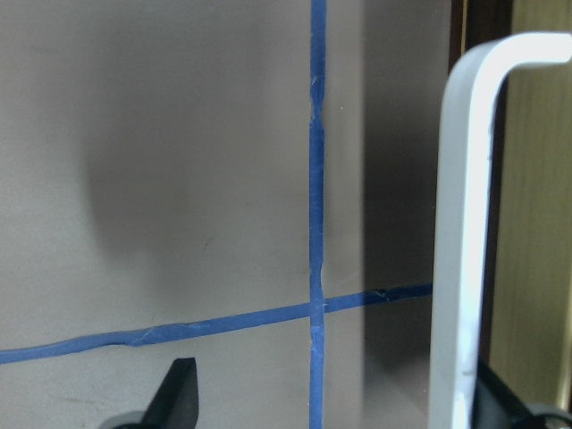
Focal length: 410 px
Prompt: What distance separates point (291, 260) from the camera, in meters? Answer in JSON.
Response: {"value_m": 0.268}

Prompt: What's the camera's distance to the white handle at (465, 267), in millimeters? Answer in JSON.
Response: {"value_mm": 136}

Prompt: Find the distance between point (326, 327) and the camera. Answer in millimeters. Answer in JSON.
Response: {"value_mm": 286}

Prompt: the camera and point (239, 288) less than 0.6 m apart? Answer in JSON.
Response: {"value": true}

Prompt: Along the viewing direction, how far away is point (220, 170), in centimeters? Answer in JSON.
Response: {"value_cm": 24.2}

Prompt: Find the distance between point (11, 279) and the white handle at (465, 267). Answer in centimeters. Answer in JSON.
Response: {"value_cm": 21.9}

